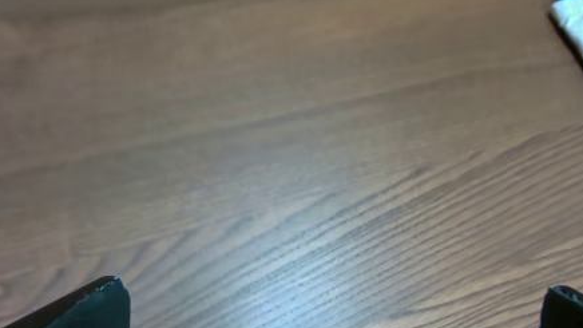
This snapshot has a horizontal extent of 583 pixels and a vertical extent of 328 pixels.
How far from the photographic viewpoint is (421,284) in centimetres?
37.9

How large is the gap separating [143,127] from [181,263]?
131 mm

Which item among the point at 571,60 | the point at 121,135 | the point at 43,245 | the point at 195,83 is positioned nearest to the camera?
the point at 43,245

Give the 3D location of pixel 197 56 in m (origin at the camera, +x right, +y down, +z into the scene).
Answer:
(-0.095, -0.110, 0.454)

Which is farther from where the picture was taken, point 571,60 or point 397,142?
point 571,60

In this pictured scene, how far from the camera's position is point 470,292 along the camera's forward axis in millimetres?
381

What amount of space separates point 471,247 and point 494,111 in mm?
171

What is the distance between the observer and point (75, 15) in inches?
17.89

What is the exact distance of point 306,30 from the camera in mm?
491

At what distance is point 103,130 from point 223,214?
5.23 inches

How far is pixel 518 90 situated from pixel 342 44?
221mm

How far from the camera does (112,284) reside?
9.6 cm

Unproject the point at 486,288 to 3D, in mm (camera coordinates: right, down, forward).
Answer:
(179, 114, 385)

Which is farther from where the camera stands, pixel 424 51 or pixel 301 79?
pixel 424 51

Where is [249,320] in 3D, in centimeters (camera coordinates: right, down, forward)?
(-3.2, 12.2, 34.9)

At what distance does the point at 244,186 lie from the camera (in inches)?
15.66

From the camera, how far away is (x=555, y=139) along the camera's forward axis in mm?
472

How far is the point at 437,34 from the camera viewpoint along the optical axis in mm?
519

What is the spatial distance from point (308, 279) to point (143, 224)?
143mm

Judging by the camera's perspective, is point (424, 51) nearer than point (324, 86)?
No

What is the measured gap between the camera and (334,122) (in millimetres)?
441

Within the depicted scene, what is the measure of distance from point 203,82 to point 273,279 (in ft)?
0.67

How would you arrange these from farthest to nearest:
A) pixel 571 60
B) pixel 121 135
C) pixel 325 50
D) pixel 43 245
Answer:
pixel 571 60, pixel 325 50, pixel 121 135, pixel 43 245
